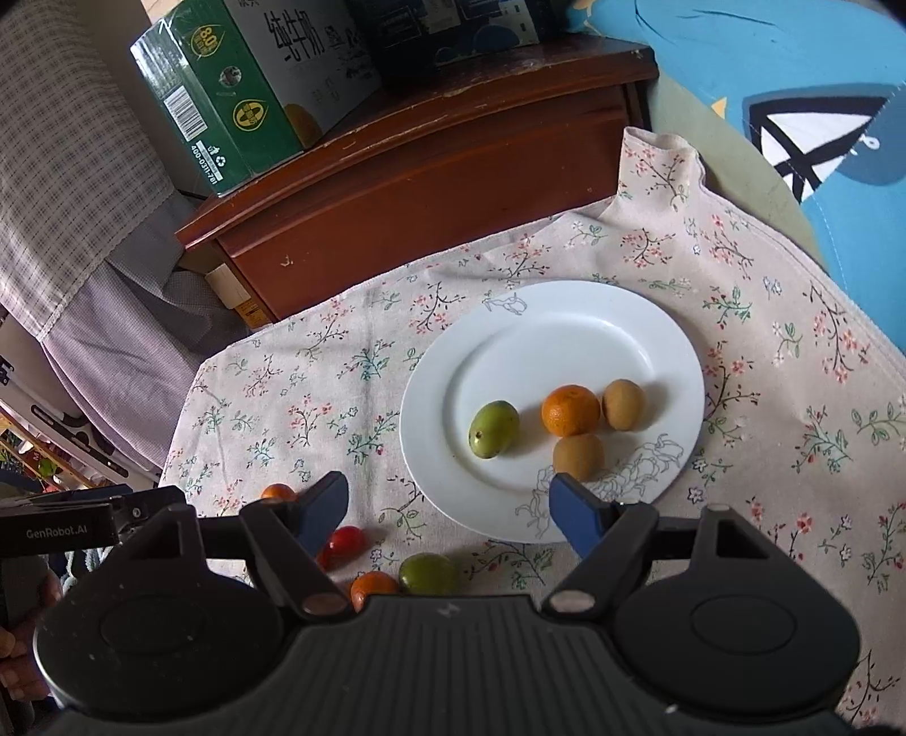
Compute the depth of the mandarin in camera coordinates. Answer in inches. 9.2 in
How distant is the plate at x=669, y=339 from the table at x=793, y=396? Answer in inches. 3.8 in
what is distance of the table to the camera
Answer in inches. 7.9 in
will need to grip the mango, how wide is it
Answer in inches. 1.5 in
how far away is the mango from the camera in this shot
Answer in inches. 9.9 in
